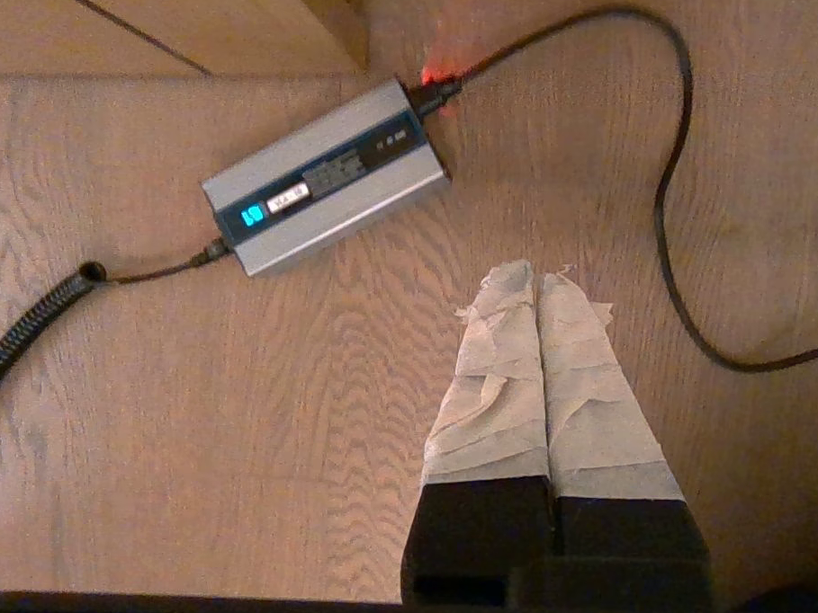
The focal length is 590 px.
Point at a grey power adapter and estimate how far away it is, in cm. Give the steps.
Location: (353, 164)
Edge pixels: (222, 233), (423, 130)
Apparent size = sqrt((423 - 222)**2 + (233 - 130)**2) = 226 px
Physical size ~ 22.0 cm
Depth = focal length * physical size / apparent size = 590 * 22.0 / 226 = 57.4 cm
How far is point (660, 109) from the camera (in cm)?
58.8
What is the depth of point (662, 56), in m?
0.583
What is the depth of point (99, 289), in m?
0.649
